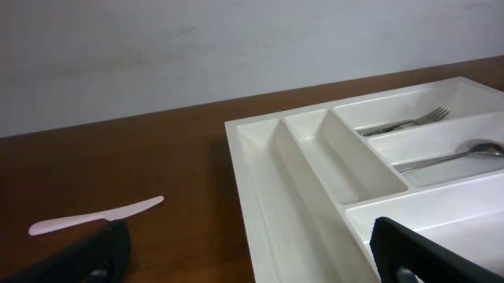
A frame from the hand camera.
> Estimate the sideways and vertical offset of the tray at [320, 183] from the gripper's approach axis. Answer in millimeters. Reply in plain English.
The in-plane displacement from the gripper axis to the tray at [320, 183] amounts to 74 millimeters right and 90 millimeters down.
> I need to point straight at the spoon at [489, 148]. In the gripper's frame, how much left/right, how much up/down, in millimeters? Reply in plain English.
The alignment correction needed for the spoon at [489, 148] in the end effector's frame is 324 millimeters right and 89 millimeters down.
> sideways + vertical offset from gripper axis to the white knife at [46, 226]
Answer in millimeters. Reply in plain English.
Aligning the claw with the white knife at [46, 226] in the end effector's frame takes 276 millimeters left and 178 millimeters down.
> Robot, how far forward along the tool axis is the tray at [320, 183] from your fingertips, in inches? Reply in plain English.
The approach depth from the fingertips to the tray at [320, 183] is about 6.3 inches.
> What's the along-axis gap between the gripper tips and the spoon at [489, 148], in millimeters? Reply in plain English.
To be level with the spoon at [489, 148], the gripper must still advance 238 millimeters.
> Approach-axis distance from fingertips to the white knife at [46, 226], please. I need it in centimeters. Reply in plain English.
Measured along the approach axis, the fingertips are short of the white knife at [46, 226] by 18.1 centimeters.
